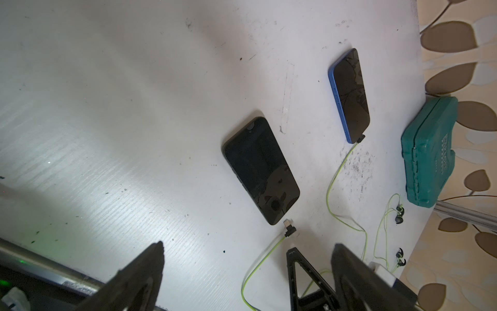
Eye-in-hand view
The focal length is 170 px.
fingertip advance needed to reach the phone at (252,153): 14 cm
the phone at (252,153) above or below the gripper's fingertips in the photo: above
